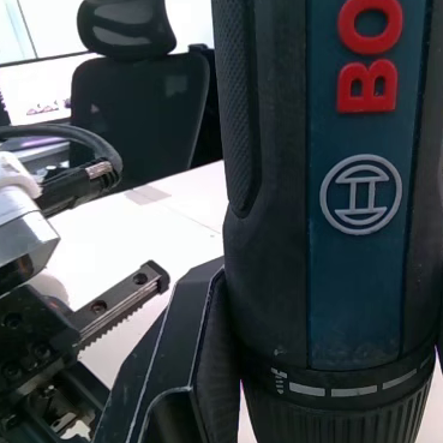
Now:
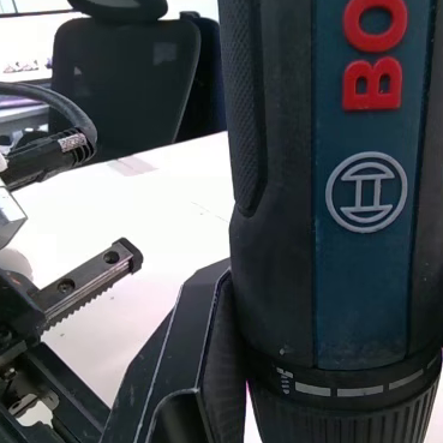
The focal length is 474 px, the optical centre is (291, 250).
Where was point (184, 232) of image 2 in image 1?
[195, 254]
